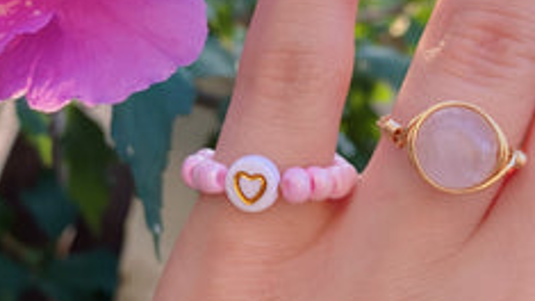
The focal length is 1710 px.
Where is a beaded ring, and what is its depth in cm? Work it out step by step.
Pixel: (267, 181)
Opposite edges: (183, 176), (354, 185)
Size in the image = √((354 - 183)² + (185 - 176)²) = 171 px
Real size ≈ 2.1 cm
Depth = focal length · real size / size in the image = 1710 · 2.1 / 171 = 21.0 cm
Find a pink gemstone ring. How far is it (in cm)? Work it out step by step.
Pixel: (456, 147)
Opposite edges: (381, 124), (522, 165)
Size in the image = √((522 - 381)² + (165 - 124)²) = 147 px
Real size ≈ 1.9 cm
Depth = focal length · real size / size in the image = 1710 · 1.9 / 147 = 22.1 cm
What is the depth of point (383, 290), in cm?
21.7
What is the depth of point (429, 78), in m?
0.22
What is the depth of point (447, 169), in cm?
21.5
